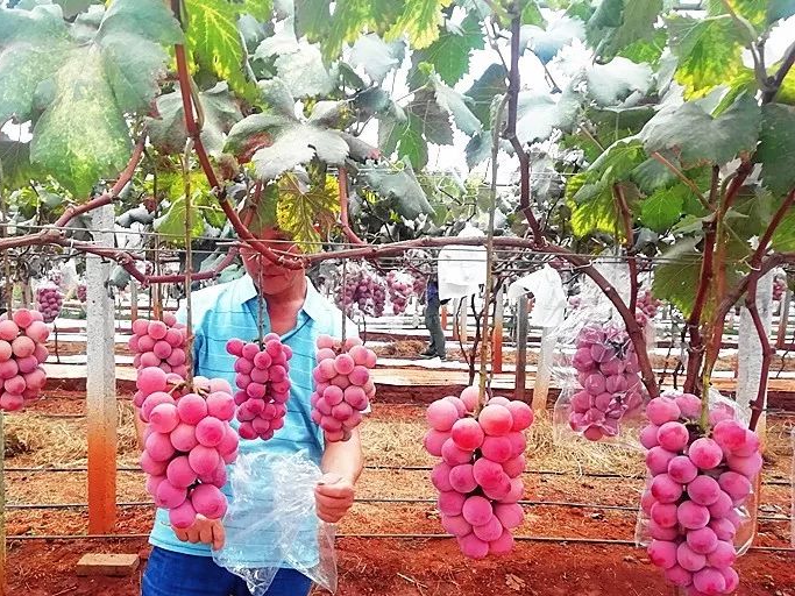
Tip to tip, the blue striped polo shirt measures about 0.62 metres.
